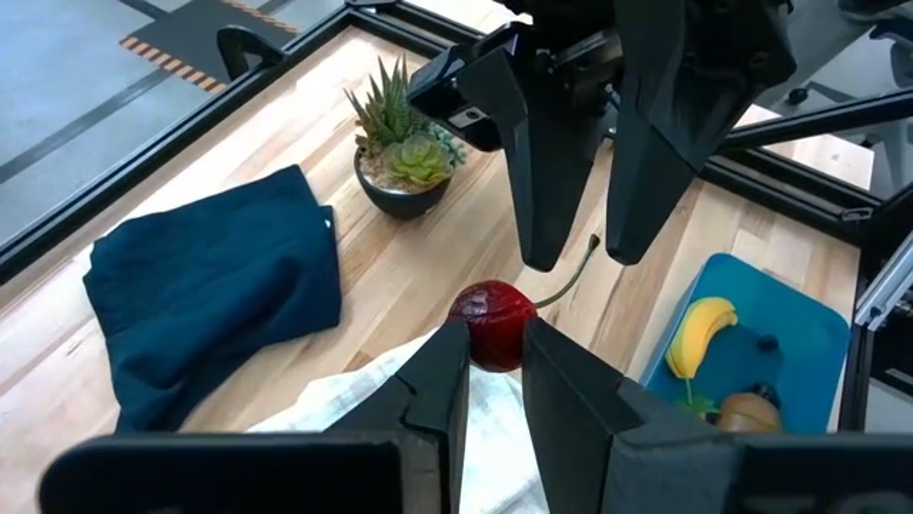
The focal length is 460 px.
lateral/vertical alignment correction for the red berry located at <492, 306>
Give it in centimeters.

left by 0.2 cm; up by 0.8 cm

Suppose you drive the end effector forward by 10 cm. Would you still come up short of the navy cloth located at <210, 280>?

yes

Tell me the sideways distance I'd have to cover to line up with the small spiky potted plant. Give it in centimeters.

left by 5.9 cm

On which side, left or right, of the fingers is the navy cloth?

left

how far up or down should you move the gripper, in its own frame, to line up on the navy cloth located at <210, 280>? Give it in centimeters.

down by 11.0 cm

